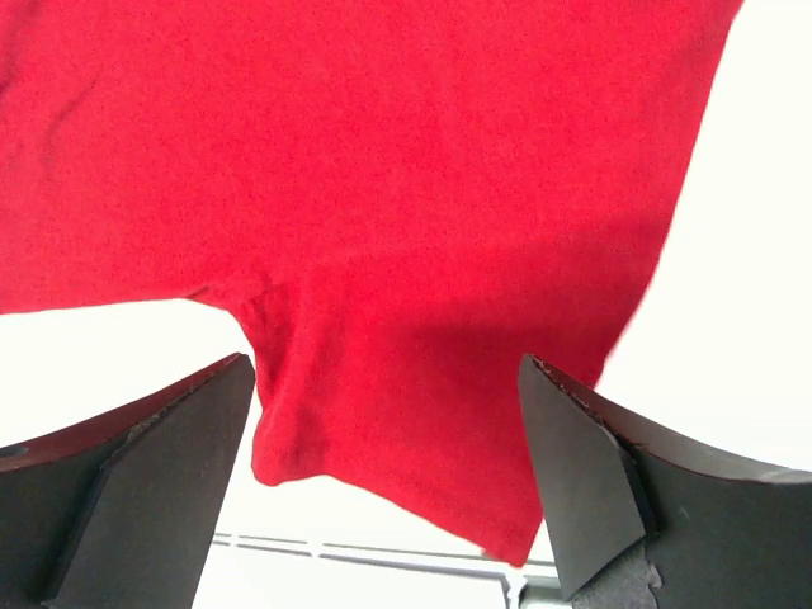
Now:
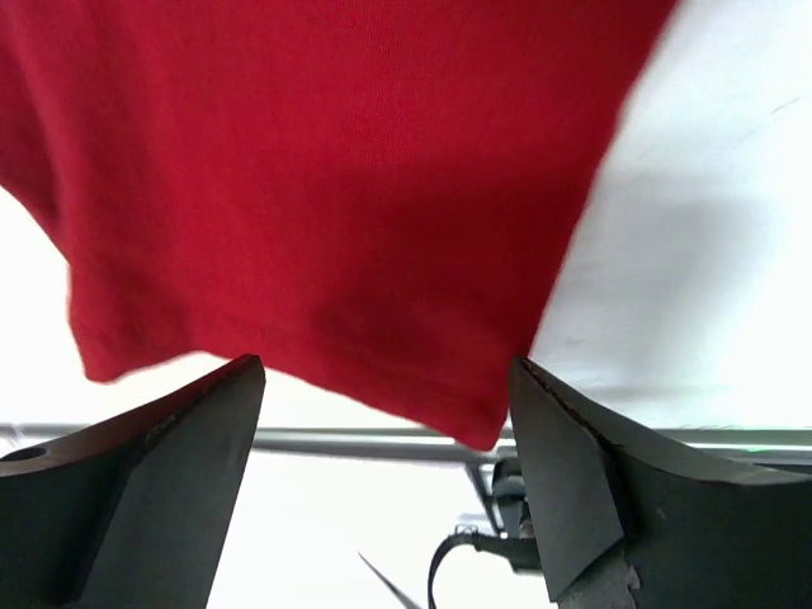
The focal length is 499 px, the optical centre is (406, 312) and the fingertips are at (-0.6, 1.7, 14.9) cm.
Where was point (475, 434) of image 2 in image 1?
[511, 552]
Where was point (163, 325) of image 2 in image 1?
[313, 453]
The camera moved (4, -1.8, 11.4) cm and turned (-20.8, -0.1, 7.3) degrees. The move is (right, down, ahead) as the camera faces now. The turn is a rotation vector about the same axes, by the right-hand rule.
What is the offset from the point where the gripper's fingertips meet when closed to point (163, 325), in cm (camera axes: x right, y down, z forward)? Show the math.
Same point in image 1: (313, 453)
Lens distortion: small
Corrected for the turn = (313, 453) rotated by (20.8, 0.1, -7.3) degrees = (324, 279)
Parallax in x = 324 - 163 = 161 px
Pixels from centre = 324 - 406 = -82 px
Depth = (focal length × move right - pixels from centre × move ahead) / parallax = (499 × 4 - (-82) × 11.4) / 161 = (1996 - (-934.8)) / 161 = 2930.8 / 161 = 18.2 cm
Right of the camera = (x - centre x) × depth / focal length = (163 - 406) × 18.2 / 499 = -8.9 cm
Down from the camera = (y - centre y) × depth / focal length = (325 - 312) × 18.2 / 499 = 0.5 cm
From the fingertips = (right, down, depth) - fingertips = (-8.9, 0.5, 18.2) - (-0.6, 1.7, 14.9) = (-8.3, -1.2, 3.3) cm
Is that point where the fingertips would close? no
